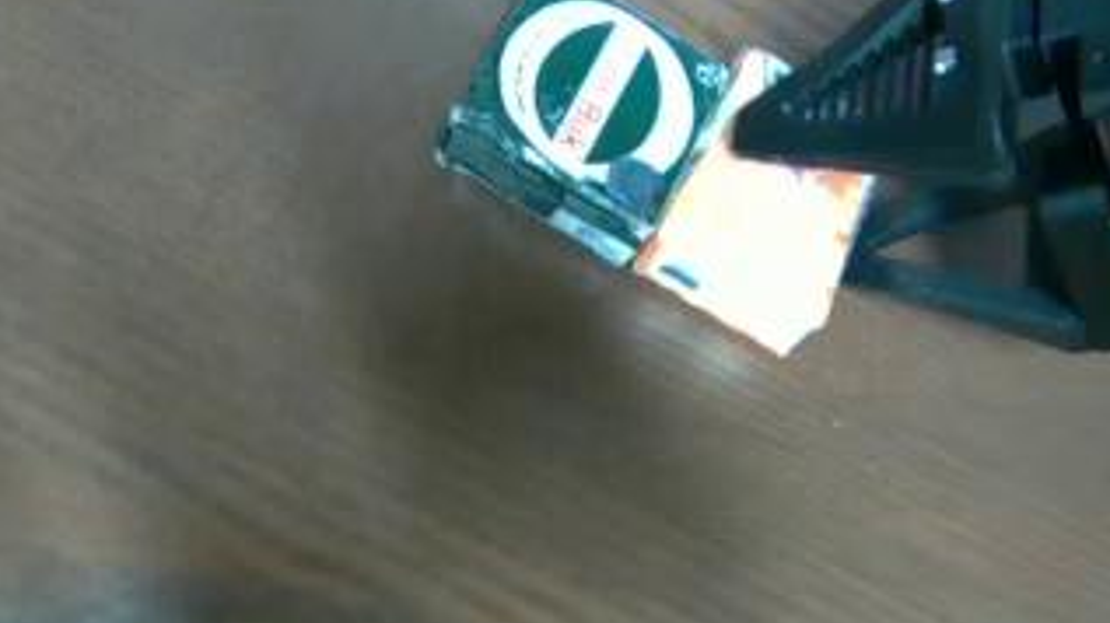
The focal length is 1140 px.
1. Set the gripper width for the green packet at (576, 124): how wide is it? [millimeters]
62 millimeters wide.
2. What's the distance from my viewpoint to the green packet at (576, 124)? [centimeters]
30.4 centimeters.
